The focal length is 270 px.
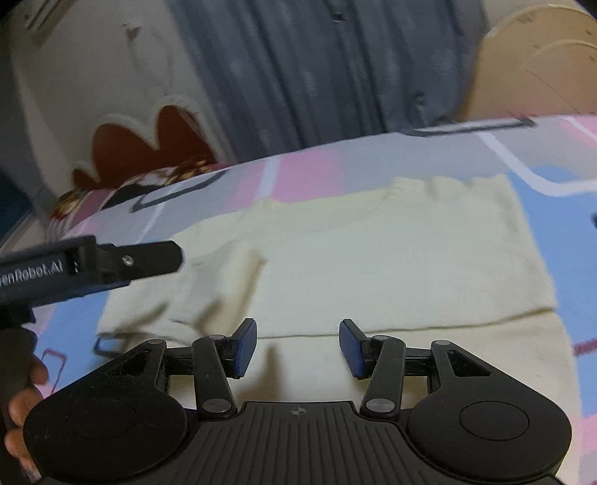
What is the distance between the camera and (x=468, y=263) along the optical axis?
17.7 centimetres

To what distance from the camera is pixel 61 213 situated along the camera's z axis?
1.259 m

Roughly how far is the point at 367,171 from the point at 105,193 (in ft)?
5.328

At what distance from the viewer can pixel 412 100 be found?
93.2 cm

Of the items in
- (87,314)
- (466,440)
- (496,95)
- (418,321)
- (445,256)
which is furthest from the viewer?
(496,95)

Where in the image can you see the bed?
(552, 175)

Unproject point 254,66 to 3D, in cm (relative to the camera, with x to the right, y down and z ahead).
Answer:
(-17.6, -81.0, 97.1)

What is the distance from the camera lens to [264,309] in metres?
0.220

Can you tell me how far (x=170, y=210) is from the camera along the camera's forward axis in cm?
44.5

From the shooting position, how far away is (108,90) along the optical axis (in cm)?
115.7

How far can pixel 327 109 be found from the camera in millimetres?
1100

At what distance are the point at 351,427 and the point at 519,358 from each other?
14.4 centimetres

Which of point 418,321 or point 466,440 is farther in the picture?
point 418,321

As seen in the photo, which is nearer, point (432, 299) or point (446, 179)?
point (432, 299)

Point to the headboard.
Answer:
(149, 146)

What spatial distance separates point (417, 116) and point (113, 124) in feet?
5.413

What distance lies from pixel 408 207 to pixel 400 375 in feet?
0.681

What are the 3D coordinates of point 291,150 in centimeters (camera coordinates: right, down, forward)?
(-1.9, -50.3, 123.6)

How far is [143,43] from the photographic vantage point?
972 mm
